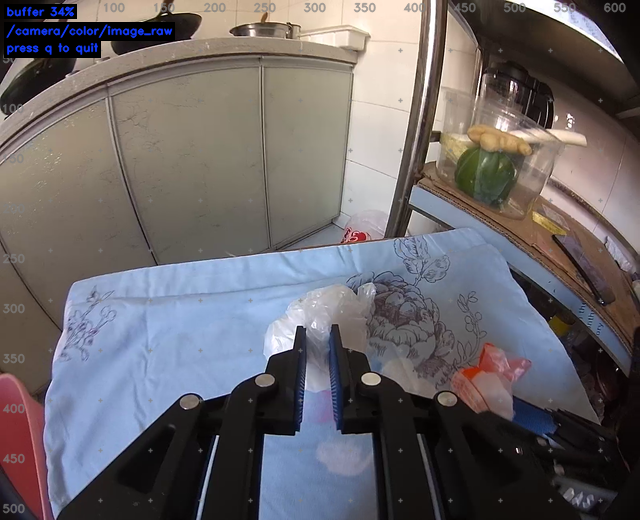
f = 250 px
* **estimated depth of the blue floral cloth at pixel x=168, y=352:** 163mm
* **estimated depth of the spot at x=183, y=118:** 434mm
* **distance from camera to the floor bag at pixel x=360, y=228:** 884mm
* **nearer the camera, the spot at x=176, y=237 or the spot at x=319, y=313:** The spot at x=319, y=313
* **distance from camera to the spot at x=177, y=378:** 150mm
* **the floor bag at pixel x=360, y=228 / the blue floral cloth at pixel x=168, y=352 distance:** 803mm
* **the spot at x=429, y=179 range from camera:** 350mm
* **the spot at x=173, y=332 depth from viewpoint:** 175mm
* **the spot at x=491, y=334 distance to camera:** 192mm
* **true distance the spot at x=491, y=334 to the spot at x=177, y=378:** 278mm
